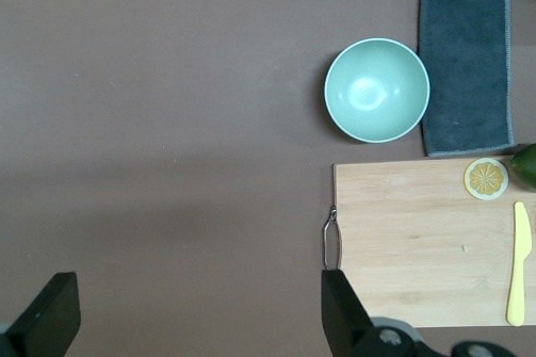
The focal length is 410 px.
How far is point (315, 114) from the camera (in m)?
0.579
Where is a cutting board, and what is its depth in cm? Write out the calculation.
Pixel: (428, 247)
Edge pixels: (449, 159), (452, 325)
Size in pixels = √((452 - 449)² + (325 - 159)²) = 166 px
Actual size ≈ 23.2 cm
Distance from the camera = focal length · actual size / size in pixels = 410 · 23.2 / 166 = 57.3 cm
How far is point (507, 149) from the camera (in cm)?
56.9
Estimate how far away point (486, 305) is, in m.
0.567
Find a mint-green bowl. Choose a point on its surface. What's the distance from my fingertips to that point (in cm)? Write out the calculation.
Where the fingertips would meet: pixel (201, 277), depth ≈ 16.4 cm
Mint-green bowl: pixel (376, 82), depth ≈ 56.0 cm
Forward = object depth - fingertip depth = 56.0 - 16.4 = 39.6 cm
Right of the fingertips ≈ 21.3 cm
Down from the fingertips ≈ -12.1 cm
Straight-line distance = √(forward² + right² + down²) = √(39.6² + 21.3² + (-12.1)²) = 46.6 cm
